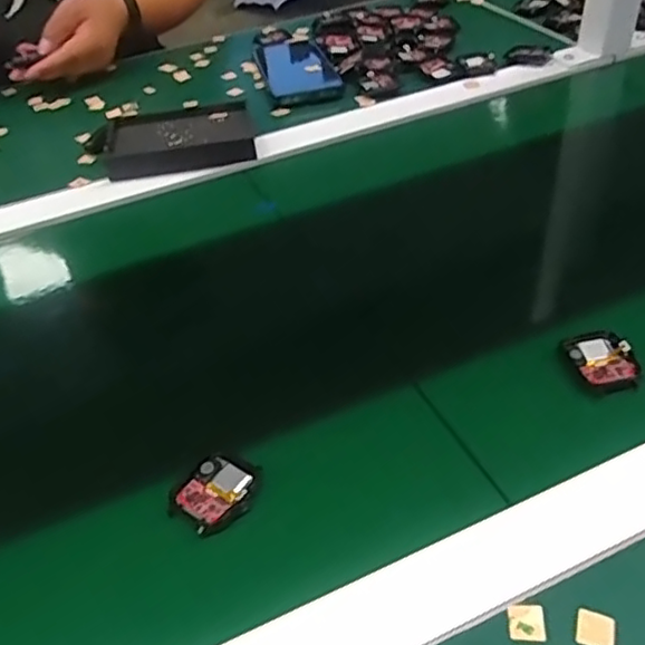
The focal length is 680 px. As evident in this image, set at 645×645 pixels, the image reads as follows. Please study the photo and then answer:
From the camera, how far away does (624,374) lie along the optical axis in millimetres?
407

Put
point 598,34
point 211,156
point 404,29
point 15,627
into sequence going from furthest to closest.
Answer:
point 404,29, point 598,34, point 211,156, point 15,627

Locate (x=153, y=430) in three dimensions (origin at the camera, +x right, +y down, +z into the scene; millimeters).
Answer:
(-185, 118, 745)

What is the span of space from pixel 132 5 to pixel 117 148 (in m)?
0.33

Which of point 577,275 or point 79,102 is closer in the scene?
point 79,102

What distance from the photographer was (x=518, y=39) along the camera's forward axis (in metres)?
0.85

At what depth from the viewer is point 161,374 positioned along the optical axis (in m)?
0.75

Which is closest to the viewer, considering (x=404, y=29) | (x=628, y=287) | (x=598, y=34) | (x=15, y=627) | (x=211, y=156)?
(x=15, y=627)

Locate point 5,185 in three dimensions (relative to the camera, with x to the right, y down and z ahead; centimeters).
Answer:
(-33.5, -14.4, 71.6)

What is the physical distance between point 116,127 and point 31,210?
13.2cm

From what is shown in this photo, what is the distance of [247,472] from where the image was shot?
371 mm

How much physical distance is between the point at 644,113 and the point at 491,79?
0.20m

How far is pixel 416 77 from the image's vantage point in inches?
29.34

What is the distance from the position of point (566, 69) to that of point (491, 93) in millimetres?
96

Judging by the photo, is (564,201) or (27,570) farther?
(564,201)

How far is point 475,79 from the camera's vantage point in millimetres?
735

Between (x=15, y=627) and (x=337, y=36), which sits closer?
(x=15, y=627)

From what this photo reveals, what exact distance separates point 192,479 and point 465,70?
56.5cm

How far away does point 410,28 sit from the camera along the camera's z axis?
832 mm

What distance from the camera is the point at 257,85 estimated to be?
770 millimetres

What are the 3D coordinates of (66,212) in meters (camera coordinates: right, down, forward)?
(-0.231, -0.099, 0.614)

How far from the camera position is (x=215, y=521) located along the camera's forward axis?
349 millimetres

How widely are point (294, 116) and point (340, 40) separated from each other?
6.31 inches
